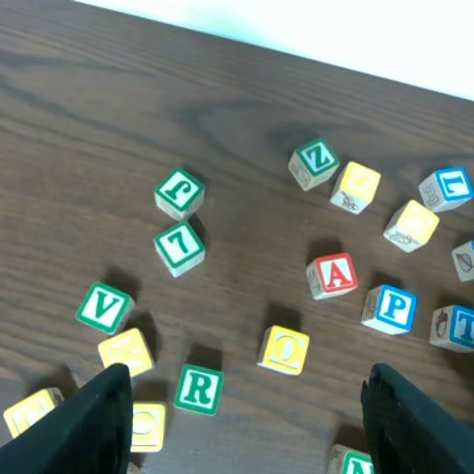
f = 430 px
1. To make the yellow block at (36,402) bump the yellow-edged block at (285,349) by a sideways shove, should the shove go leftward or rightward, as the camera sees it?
rightward
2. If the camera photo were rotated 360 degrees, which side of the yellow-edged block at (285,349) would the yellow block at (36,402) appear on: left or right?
left
